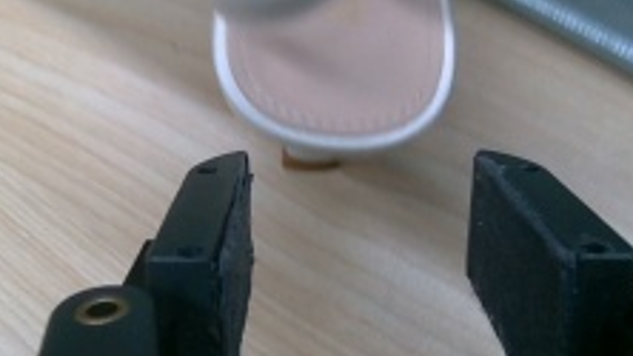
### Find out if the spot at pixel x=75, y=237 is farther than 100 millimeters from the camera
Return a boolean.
True

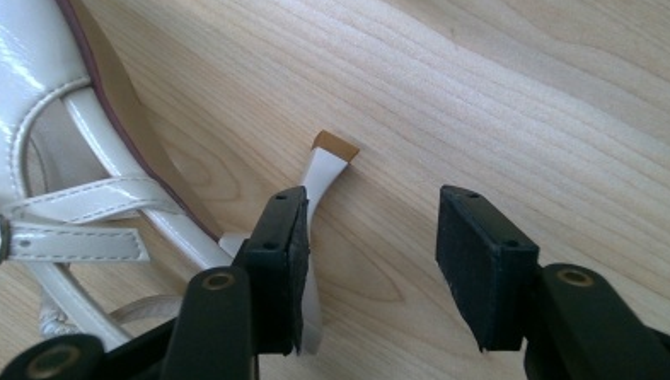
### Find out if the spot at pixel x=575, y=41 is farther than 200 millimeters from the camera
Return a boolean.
False

